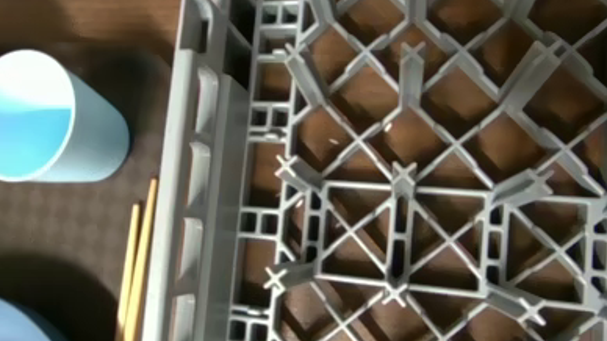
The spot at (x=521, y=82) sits 25.2 centimetres from the camera.
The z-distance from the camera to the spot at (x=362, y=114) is 32.1 centimetres.
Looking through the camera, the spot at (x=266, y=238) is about 31.0 centimetres away.
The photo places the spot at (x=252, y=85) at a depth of 32.4 centimetres.
